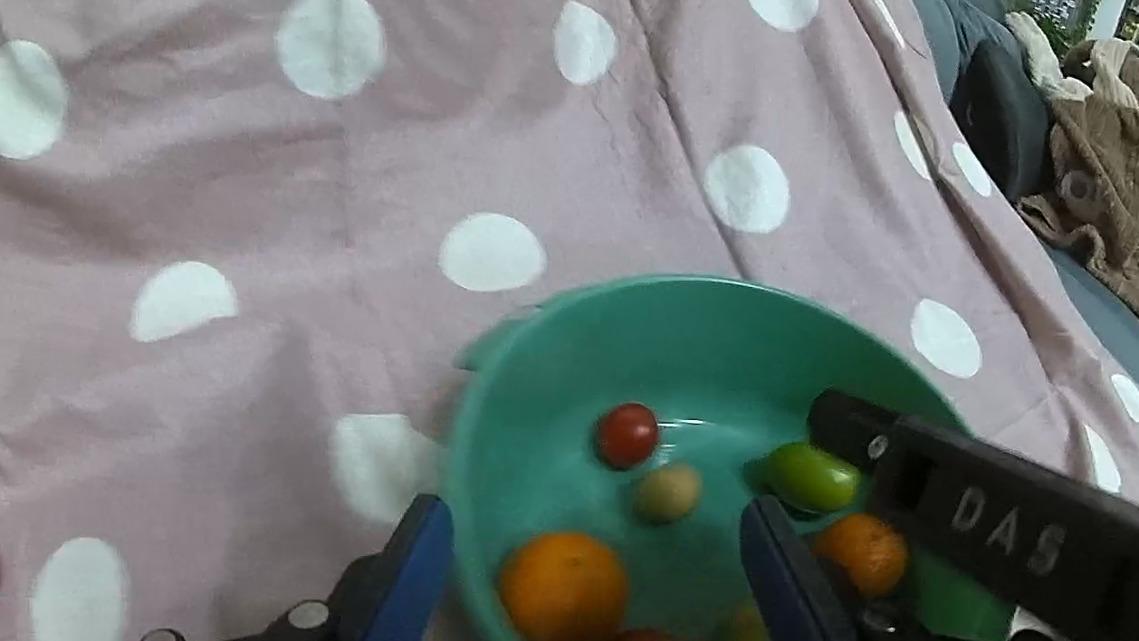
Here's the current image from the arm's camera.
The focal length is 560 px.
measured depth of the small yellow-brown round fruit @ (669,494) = 22.8 cm
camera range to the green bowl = 26.0 cm
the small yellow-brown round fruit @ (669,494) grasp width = 2.8 cm
